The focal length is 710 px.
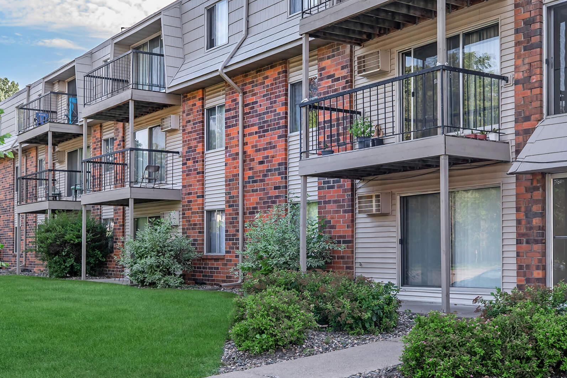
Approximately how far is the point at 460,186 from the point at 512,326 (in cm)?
543

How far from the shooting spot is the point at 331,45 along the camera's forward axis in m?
14.5

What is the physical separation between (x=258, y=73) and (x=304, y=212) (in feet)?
16.3

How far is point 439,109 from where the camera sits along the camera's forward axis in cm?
1036

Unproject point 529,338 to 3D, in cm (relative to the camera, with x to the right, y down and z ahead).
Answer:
(222, 135, 644)

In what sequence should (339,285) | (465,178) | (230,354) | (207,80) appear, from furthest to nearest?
(207,80), (465,178), (339,285), (230,354)

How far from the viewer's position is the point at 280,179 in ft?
51.6

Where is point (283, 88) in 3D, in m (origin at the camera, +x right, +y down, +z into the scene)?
(-0.01, -2.23, 15.89)

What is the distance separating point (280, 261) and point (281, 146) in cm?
303

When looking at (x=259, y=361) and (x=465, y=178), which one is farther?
(x=465, y=178)

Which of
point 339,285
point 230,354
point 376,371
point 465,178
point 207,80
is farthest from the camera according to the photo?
point 207,80

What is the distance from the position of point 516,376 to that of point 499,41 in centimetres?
651

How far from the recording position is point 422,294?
12.6 meters

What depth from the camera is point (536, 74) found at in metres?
10.6

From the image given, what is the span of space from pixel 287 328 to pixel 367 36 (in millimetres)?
7079

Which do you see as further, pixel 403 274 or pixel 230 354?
pixel 403 274

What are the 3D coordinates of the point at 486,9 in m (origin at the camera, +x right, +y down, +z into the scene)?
(3.27, -2.90, 11.43)

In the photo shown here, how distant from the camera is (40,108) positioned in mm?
27270

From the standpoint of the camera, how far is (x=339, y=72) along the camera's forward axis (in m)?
14.3

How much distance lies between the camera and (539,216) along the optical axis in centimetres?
1046

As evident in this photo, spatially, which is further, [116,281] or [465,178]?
[116,281]

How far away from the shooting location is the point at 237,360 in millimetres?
7943

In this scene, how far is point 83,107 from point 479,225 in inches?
586
